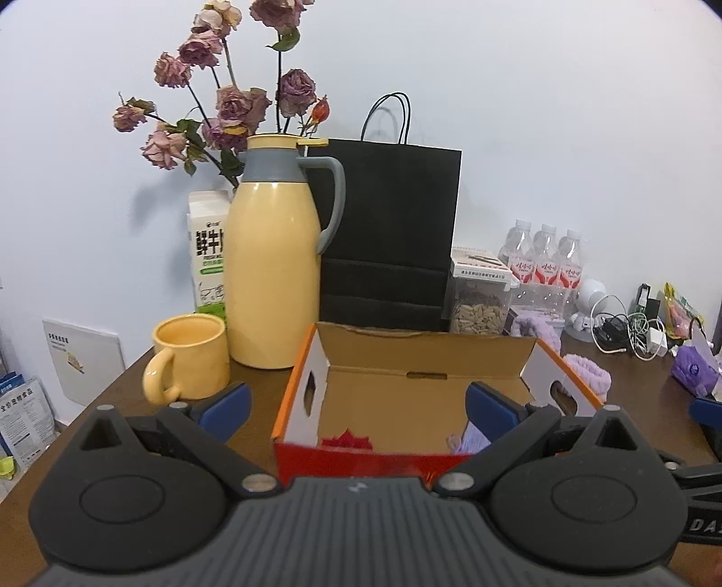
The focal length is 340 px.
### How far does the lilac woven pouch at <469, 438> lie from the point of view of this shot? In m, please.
0.34 m

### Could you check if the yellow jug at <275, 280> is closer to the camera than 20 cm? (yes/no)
no

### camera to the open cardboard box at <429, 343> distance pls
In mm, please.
452 mm

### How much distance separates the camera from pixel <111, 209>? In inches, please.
26 in

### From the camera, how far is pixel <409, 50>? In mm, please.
521 mm

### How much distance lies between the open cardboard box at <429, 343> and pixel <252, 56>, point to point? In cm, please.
65 cm

